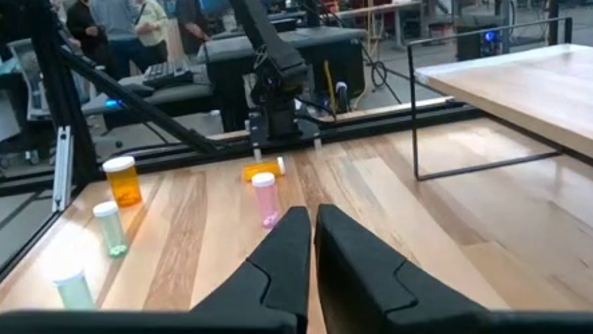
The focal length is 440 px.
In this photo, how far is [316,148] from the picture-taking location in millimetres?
698

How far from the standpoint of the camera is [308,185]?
0.567 metres

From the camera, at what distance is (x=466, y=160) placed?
0.592 meters

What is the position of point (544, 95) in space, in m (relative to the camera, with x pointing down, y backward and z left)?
(-0.052, -0.323, -0.181)

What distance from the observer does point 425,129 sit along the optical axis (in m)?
0.723

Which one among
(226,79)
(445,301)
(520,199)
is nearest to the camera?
(445,301)

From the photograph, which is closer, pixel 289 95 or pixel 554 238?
pixel 554 238

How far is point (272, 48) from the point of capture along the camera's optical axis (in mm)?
705

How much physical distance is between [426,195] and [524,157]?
17.0 cm

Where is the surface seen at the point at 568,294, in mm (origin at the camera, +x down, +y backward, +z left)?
(96, -342, -206)

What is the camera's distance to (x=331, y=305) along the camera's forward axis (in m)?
0.087

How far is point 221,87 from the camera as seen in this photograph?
44.17 inches

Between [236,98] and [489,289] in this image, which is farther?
[236,98]

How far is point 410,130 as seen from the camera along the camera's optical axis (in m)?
0.722

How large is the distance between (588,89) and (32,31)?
719 mm

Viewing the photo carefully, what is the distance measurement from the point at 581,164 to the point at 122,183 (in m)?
0.607

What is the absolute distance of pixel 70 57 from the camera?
676 millimetres

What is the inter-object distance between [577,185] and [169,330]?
22.23 inches

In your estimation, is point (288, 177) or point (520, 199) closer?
point (520, 199)

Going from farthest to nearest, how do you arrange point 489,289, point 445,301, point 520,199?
point 520,199
point 489,289
point 445,301

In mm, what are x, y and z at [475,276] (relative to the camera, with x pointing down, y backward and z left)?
(91, -370, -148)

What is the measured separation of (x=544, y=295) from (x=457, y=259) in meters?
0.071
